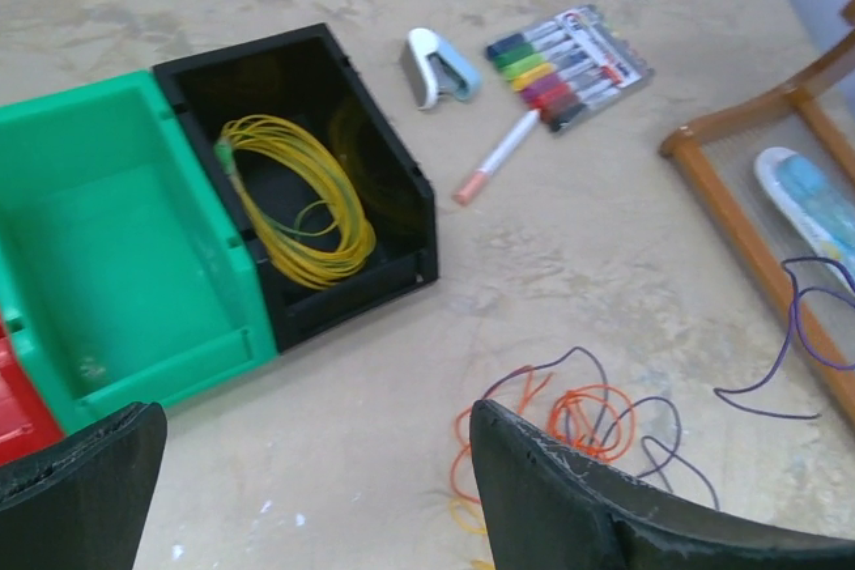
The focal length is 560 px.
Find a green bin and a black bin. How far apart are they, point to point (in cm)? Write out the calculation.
Green bin: at (110, 249), depth ≈ 36.5 cm
Black bin: at (284, 75), depth ≈ 38.0 cm
Offset in the image plane ≈ 16.4 cm
Depth offset = 38.0 - 36.5 = 1.5 cm
Distance = √(offset in the image plane² + depth offset²) = √(16.4² + 1.5²) = 16.5 cm
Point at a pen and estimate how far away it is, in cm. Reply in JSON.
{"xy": [522, 127], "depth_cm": 46.5}
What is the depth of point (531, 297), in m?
0.421
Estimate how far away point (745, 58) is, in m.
0.572
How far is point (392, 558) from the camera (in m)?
0.338
